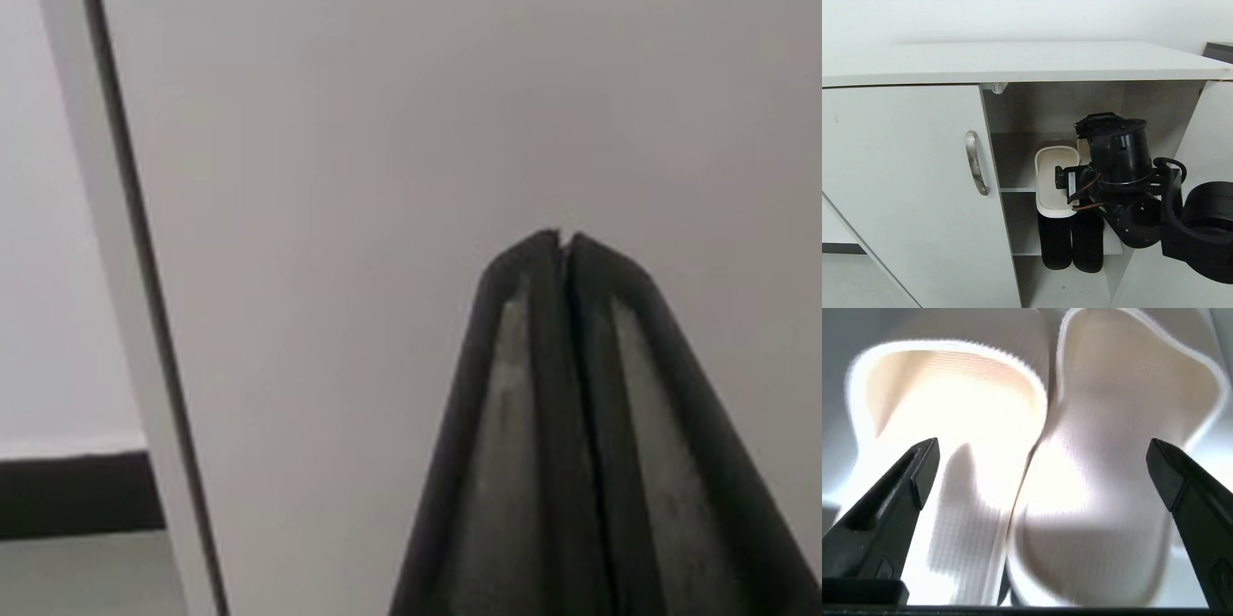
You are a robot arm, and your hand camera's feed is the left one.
Query: Compute the depth of the spot at pixel 210,109 in camera coordinates. Report lengths in cm.
Result: It's roughly 24.4 cm from the lens.
Query: Need depth of the spot at pixel 311,484 from the camera. Report lengths in cm.
Result: I'd estimate 32.7 cm.
Query: checking depth order, the spot at pixel 20,553 or the spot at pixel 805,394 nearer the camera?
Result: The closer one is the spot at pixel 805,394.
Query: Can you measure the spot at pixel 20,553 to the spot at pixel 805,394? Report lengths in cm.
Result: That's roughly 55.0 cm.
Query: For this image, determine the depth of the spot at pixel 330,55. Report lengths in cm.
Result: That's 23.9 cm.
Query: please estimate depth for the spot at pixel 233,607
Report lengths in cm.
Result: 36.0 cm or so.
